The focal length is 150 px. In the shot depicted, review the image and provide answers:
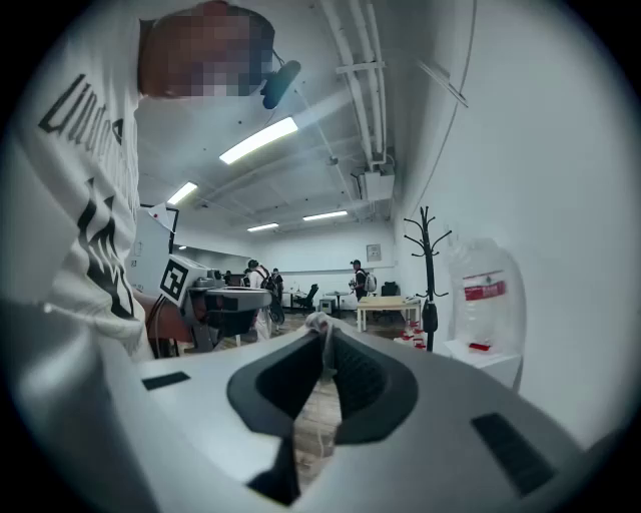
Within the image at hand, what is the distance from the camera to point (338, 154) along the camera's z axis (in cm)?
248.6

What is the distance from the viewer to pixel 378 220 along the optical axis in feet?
16.287

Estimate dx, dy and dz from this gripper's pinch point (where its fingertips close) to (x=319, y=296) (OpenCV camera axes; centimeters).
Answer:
(-13.7, 144.8, 505.8)

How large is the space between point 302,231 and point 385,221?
2985 millimetres

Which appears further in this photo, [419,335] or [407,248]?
[407,248]

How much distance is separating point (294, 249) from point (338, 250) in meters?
1.626

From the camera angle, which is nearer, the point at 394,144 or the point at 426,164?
the point at 426,164

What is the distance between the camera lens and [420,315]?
6.725 feet

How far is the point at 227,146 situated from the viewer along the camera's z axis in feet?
7.086

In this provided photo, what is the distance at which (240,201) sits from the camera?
3976 millimetres

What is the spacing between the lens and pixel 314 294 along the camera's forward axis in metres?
4.901

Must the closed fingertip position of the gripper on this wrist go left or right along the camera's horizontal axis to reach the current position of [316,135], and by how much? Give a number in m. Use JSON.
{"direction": "left", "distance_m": 0.113}

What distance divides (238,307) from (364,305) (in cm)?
248.8

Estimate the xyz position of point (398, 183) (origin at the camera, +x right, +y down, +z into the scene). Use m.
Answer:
(1.599, -1.505, 2.900)

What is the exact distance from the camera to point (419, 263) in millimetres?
2155

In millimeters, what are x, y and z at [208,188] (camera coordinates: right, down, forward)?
(-3050, -1708, 3235)

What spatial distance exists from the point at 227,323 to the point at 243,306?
50 millimetres

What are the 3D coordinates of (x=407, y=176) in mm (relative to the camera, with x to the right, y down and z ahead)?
(1410, -1302, 2211)

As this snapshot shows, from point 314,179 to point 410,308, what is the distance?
324.5 cm

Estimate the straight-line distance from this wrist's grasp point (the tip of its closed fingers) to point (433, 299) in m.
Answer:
1.315

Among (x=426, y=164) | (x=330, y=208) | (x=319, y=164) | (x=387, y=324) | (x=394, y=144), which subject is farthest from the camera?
(x=330, y=208)

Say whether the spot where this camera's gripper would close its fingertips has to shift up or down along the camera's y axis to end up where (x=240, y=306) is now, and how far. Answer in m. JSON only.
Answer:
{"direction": "down", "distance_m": 0.028}

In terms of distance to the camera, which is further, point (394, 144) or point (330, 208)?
point (330, 208)

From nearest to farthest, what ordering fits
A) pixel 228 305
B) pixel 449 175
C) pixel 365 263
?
pixel 228 305 < pixel 449 175 < pixel 365 263

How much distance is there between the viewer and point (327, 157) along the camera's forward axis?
2624 mm

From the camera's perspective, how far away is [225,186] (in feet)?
10.489

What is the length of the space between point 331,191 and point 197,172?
3.321 m
